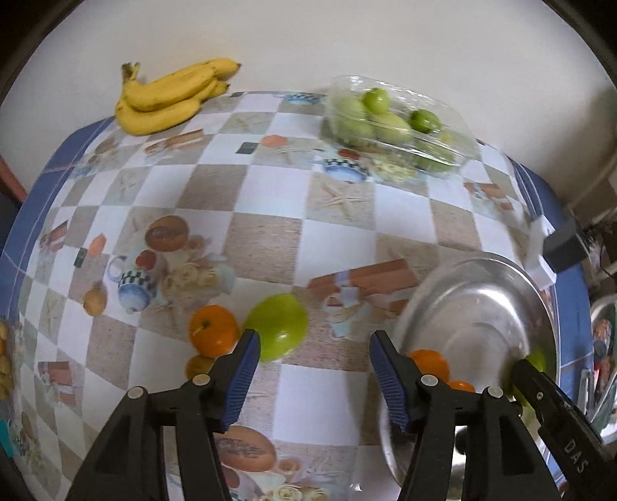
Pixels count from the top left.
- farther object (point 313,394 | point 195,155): Point 195,155.
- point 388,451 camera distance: 11.7 centimeters.
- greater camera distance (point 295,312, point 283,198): Point 283,198.
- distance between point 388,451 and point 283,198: 22.7 centimeters.
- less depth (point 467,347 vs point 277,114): Point 467,347.
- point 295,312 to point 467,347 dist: 16.3 centimeters.
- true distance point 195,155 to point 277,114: 12.9 centimeters.
